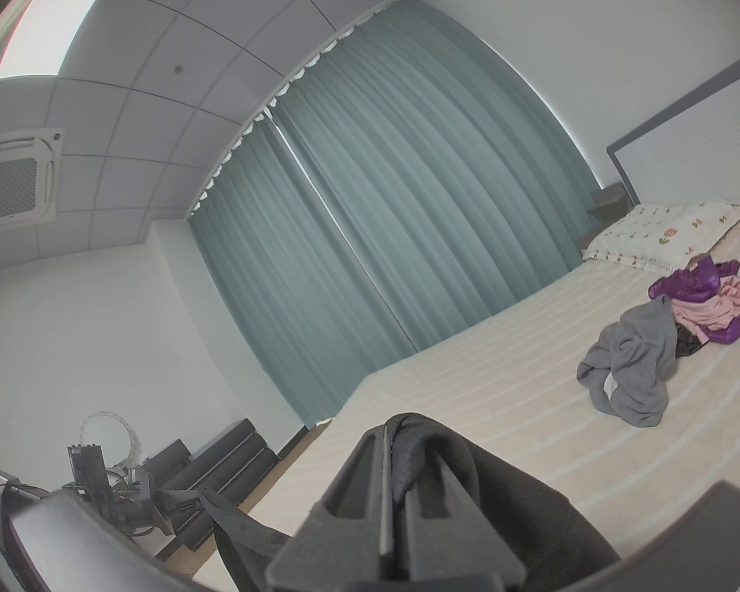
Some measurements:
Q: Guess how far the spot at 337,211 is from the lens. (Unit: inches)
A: 68.4 inches from the camera.
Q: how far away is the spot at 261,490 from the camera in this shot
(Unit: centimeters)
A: The spot at 261,490 sits about 159.5 centimeters away.
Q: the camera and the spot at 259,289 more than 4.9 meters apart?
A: no
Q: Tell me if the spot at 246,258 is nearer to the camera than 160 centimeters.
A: no
